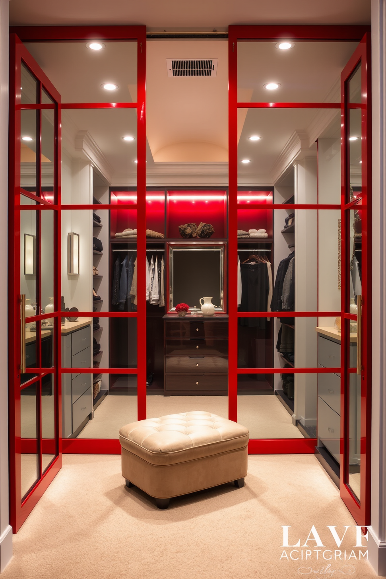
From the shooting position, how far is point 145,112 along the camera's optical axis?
2.64 meters

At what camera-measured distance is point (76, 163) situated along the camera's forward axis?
2728mm

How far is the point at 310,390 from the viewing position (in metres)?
2.79

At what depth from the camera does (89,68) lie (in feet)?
8.68

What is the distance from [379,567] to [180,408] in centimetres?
255

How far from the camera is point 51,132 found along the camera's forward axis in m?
2.52

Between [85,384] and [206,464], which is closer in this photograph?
[206,464]

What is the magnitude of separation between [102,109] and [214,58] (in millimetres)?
912

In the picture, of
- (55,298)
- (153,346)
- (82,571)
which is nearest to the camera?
(82,571)

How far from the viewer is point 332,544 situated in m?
1.85

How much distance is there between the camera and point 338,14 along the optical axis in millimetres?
2410

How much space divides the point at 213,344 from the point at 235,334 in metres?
1.94

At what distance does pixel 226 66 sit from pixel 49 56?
51.4 inches

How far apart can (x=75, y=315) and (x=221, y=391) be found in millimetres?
2351

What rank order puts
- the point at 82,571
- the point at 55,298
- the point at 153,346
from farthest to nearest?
1. the point at 153,346
2. the point at 55,298
3. the point at 82,571

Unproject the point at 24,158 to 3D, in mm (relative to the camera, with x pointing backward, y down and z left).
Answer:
(-2081, -679, 872)

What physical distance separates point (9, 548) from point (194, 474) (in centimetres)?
93

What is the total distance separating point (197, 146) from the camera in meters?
5.31

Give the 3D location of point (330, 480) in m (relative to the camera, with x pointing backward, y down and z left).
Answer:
(-2.48, 1.18, -0.85)

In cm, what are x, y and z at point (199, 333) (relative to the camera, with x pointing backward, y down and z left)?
(-465, 50, -7)

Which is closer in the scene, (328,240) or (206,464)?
(206,464)

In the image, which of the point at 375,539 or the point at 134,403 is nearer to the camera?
the point at 375,539

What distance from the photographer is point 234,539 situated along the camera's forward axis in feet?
6.17
